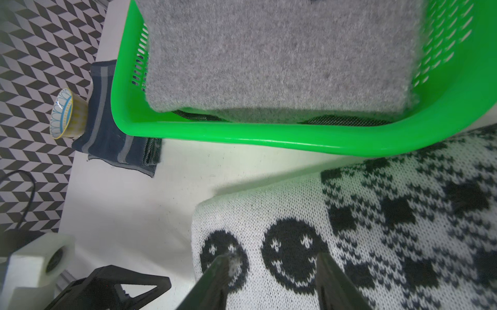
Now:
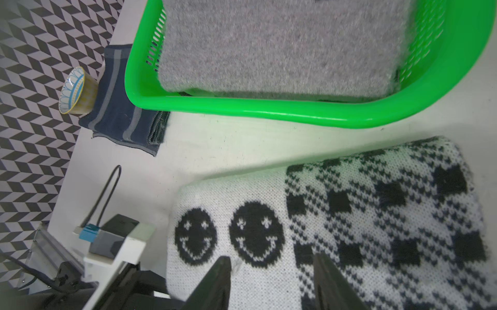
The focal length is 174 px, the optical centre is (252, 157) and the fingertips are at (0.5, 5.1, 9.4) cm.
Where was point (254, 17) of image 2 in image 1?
[243, 25]
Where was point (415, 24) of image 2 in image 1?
[428, 20]
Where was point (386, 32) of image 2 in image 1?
[396, 34]
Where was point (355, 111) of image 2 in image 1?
[367, 138]
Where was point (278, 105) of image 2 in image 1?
[277, 131]
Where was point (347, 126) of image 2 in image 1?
[359, 155]
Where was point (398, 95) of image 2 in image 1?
[417, 119]
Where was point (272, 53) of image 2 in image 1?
[267, 65]
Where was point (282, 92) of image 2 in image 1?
[281, 107]
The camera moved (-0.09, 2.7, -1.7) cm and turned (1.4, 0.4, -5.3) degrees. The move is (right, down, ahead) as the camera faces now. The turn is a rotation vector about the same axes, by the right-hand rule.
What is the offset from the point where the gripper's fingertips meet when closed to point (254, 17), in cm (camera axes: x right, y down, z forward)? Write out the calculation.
Same point in image 1: (243, 25)
Lens distortion: small
With the camera's turn undone = (243, 25) rotated by (-1.4, -0.4, 5.3) degrees = (254, 31)
Parallax in y = 31 - 17 = 14 px
Pixels from centre = 31 - 157 = -126 px
Depth = (focal length × move down - pixels from centre × move ahead) / parallax = (174 × 2.7 - (-126) × (-1.7)) / 14 = (469.8 - 214.2) / 14 = 255.6 / 14 = 18.3 cm
Right of the camera ≈ 0.2 cm
Down from the camera ≈ -13.8 cm
Offset = (right, down, depth) - fingertips = (0.2, -13.8, 18.3) - (0.5, 5.1, 9.4) = (-0.3, -18.9, 8.9) cm
Is that point where the fingertips would close? no
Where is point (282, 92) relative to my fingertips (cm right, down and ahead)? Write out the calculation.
Same point in image 1: (281, 107)
Lens distortion: small
With the camera's turn undone = (281, 107) rotated by (-1.4, -0.4, 5.3) degrees = (284, 114)
Parallax in y = 114 - 92 = 22 px
Pixels from centre = 114 - 157 = -43 px
Depth = (focal length × move down - pixels from centre × move ahead) / parallax = (174 × 2.7 - (-43) × (-1.7)) / 22 = (469.8 - 73.1) / 22 = 396.7 / 22 = 18.0 cm
Right of the camera ≈ 3.1 cm
Down from the camera ≈ -6.4 cm
Offset = (right, down, depth) - fingertips = (3.1, -6.4, 18.0) - (0.5, 5.1, 9.4) = (2.6, -11.5, 8.6) cm
Is that point where the fingertips would close? no
